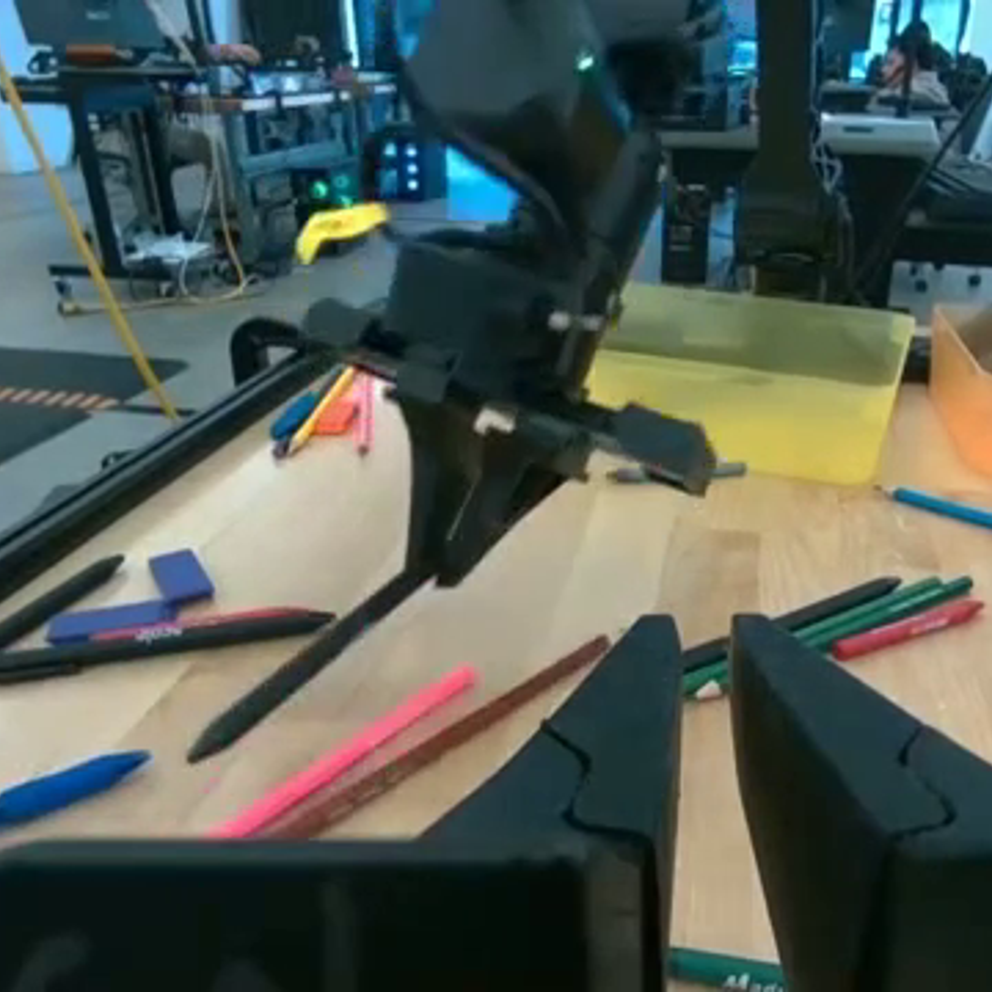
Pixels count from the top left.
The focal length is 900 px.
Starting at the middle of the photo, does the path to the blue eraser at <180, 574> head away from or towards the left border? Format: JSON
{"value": "towards"}
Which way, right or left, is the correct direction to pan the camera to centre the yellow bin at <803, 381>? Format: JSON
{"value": "right"}
